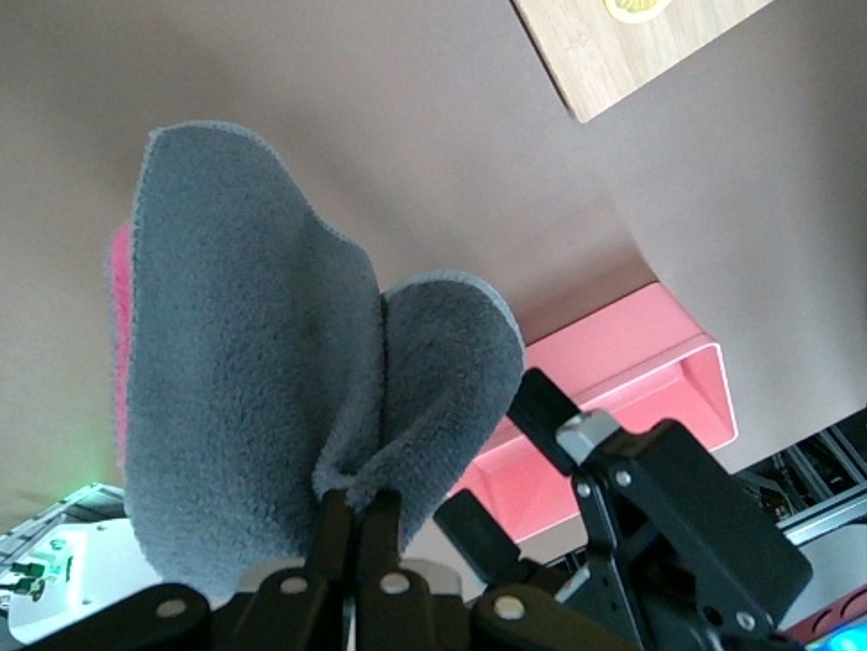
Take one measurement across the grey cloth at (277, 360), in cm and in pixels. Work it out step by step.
Actual span ≈ 9.8 cm
Endpoints: (132, 356), (521, 369)
Span in the image = sqrt((521 - 132)^2 + (369 - 356)^2) = 389 px
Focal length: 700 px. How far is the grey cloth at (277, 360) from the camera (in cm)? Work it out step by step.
Depth = focal length * actual span / span in the image = 700 * 9.8 / 389 = 17.6 cm
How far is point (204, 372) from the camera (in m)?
0.168
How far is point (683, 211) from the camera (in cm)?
70.3
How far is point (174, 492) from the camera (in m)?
0.160
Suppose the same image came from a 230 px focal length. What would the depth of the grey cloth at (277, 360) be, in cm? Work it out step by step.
Depth = focal length * actual span / span in the image = 230 * 9.8 / 389 = 5.8 cm
